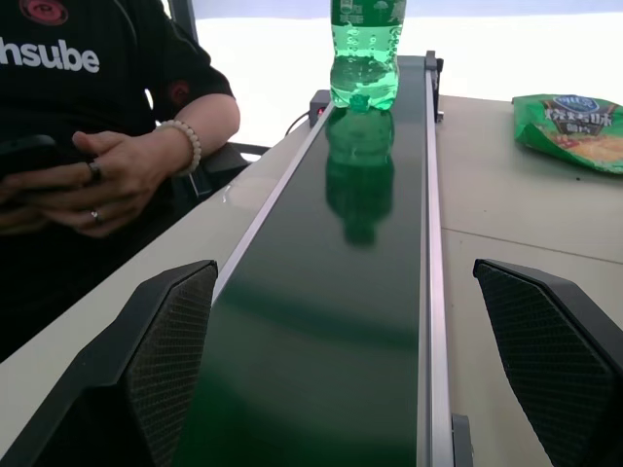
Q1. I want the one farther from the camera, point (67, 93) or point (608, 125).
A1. That's point (67, 93).

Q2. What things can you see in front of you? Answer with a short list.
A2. Green bottle, green snack bag, conveyor belt, table, seated person holding a phone

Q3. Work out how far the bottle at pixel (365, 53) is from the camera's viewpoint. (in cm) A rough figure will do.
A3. Approximately 33cm.

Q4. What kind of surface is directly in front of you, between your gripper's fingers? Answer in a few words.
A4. A dark green conveyor belt

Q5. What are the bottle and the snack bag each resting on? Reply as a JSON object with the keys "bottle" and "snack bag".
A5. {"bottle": "conveyor belt", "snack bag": "table"}

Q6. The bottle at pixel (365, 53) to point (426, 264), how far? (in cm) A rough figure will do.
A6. About 23cm.

